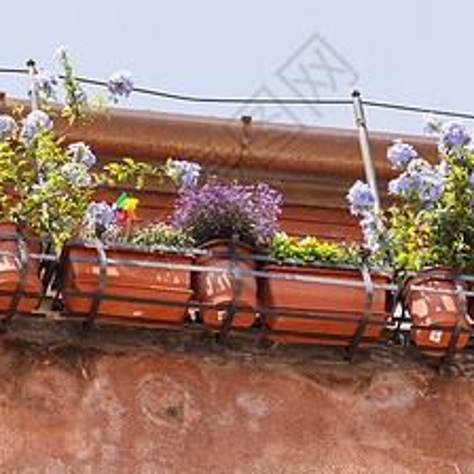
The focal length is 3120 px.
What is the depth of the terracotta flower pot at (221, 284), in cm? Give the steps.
Endpoints: (226, 239), (226, 327)
True span ~ 36.1 cm
Span in pixels = 327 - 239 = 88 px
Depth = focal length * true span / span in pixels = 3120 * 36.1 / 88 = 1279.9 cm
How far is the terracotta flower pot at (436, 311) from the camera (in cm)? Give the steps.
Endpoints: (436, 277), (436, 356)
True span ~ 33.1 cm
Span in pixels = 356 - 277 = 79 px
Depth = focal length * true span / span in pixels = 3120 * 33.1 / 79 = 1307.2 cm
